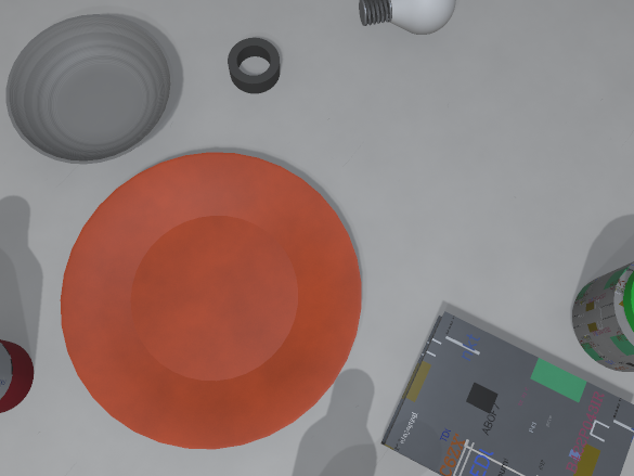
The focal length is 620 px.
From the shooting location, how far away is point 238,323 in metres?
0.527

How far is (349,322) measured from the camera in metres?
0.513

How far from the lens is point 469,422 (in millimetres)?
492

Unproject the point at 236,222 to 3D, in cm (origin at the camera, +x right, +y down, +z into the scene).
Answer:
(-7.2, -1.3, 55.2)

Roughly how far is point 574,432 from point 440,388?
0.361 ft

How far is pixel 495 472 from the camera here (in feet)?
1.584

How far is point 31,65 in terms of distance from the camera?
0.569 meters

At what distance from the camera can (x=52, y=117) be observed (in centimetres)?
57.2

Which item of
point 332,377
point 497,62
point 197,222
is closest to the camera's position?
point 332,377

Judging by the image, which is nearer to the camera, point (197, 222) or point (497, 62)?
point (197, 222)

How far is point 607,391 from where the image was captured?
1.647 ft

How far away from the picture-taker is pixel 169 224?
548mm

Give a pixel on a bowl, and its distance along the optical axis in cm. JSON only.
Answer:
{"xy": [89, 89], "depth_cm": 58.3}

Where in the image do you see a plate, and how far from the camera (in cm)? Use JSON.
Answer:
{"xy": [210, 300], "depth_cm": 53.2}

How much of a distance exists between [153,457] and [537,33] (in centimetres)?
53.2

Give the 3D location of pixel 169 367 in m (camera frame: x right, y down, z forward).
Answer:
(-0.124, 0.108, 0.516)

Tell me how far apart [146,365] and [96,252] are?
107mm

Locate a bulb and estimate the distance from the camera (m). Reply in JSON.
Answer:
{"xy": [413, 2], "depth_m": 0.564}

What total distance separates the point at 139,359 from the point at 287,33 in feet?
1.118
